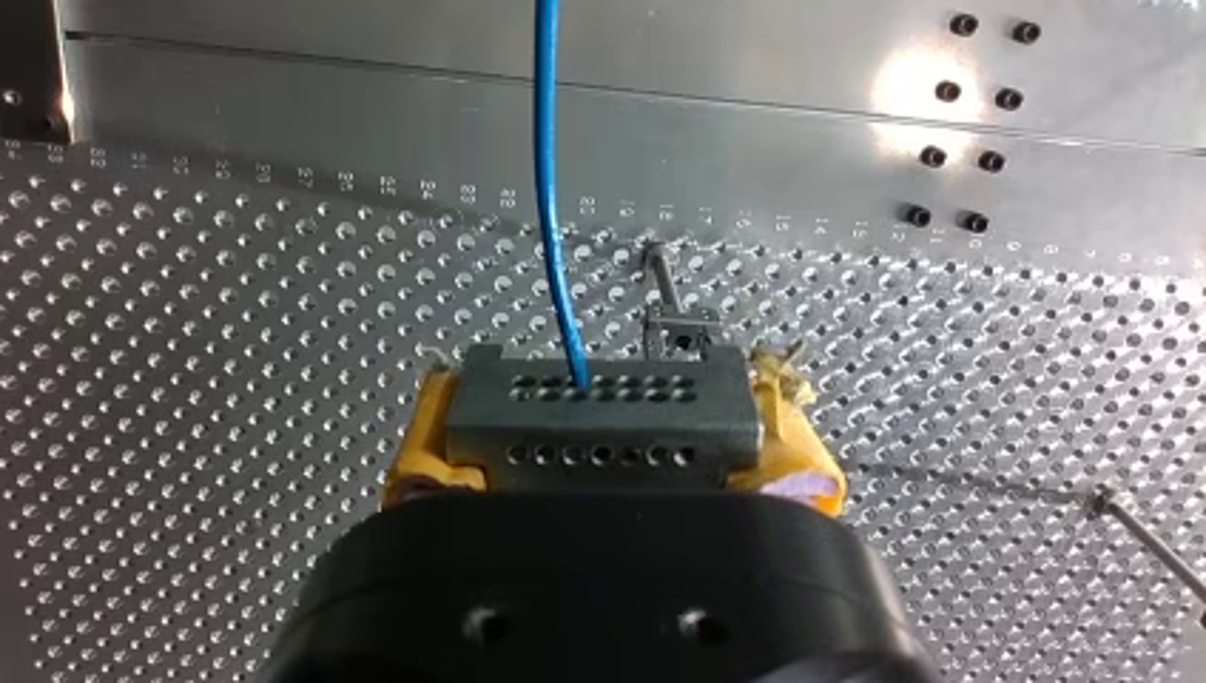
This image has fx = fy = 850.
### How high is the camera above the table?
42.7 centimeters

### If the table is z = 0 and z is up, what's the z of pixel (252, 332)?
0.0 centimeters

